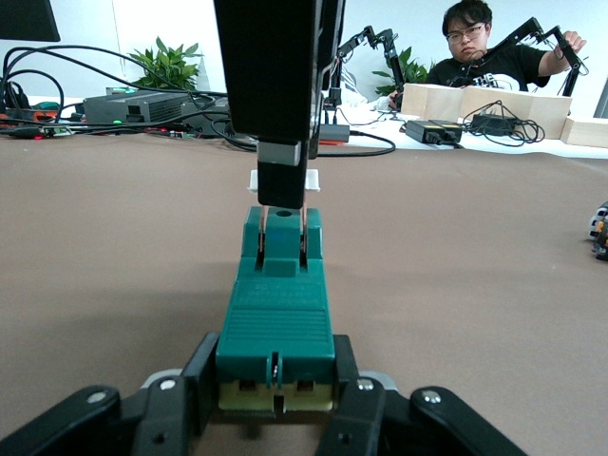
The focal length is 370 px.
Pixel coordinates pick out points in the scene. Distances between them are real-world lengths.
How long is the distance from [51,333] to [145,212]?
161 millimetres

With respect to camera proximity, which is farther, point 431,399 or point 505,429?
point 505,429

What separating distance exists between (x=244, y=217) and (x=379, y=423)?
0.809ft

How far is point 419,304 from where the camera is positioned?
0.21 metres

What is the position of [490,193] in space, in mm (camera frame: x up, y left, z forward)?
(44, -208, 413)

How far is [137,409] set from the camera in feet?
0.36

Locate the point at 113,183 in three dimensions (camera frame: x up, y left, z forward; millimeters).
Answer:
(51, 206, 390)

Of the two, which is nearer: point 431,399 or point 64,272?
point 431,399

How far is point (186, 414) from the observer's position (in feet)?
0.32

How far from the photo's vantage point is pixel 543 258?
27.0cm

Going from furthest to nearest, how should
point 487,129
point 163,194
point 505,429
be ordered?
point 487,129 → point 163,194 → point 505,429

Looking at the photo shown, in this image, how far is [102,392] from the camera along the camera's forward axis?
4.27 inches

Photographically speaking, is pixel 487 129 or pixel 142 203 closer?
pixel 142 203

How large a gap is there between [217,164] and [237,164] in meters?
0.03

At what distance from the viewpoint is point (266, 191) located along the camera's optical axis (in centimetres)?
16.7

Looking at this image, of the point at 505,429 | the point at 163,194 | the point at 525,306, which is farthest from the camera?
the point at 163,194

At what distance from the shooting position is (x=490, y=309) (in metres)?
0.21

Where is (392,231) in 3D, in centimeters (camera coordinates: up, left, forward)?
(0.1, -7.1, 30.5)

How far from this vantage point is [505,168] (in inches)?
20.47

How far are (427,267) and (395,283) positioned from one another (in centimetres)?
3.4

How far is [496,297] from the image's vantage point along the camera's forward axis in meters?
0.22

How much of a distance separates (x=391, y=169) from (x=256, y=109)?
383 mm

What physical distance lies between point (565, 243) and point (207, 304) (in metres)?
0.28
